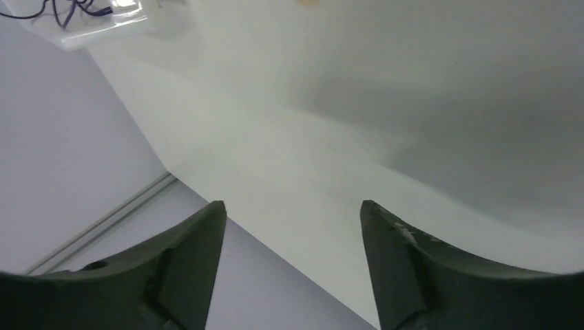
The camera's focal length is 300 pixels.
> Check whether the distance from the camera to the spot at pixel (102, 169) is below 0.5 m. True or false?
False
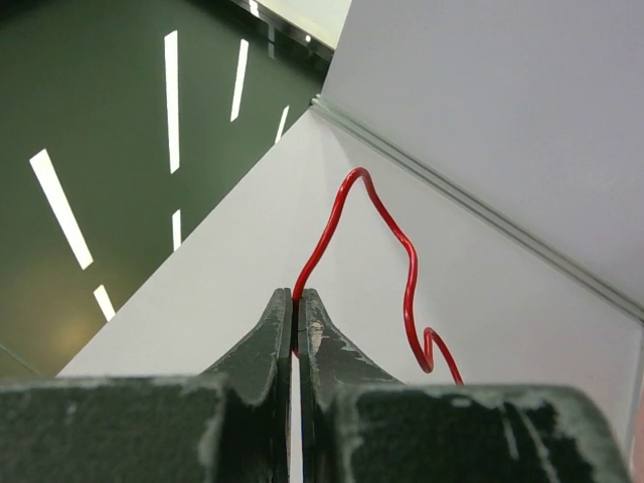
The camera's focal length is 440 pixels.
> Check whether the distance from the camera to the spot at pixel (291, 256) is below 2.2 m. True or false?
True
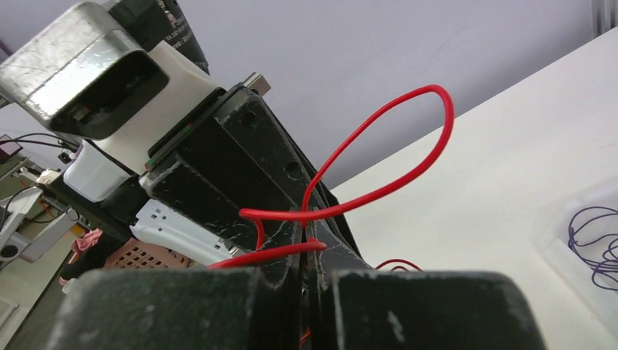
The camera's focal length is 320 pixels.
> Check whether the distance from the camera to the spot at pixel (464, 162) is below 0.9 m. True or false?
True
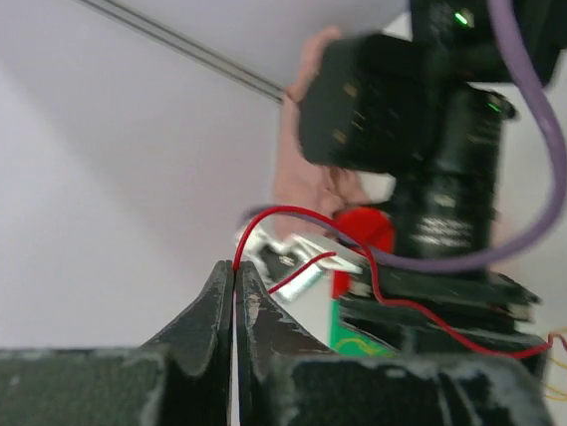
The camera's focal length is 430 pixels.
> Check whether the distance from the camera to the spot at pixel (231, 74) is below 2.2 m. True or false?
True
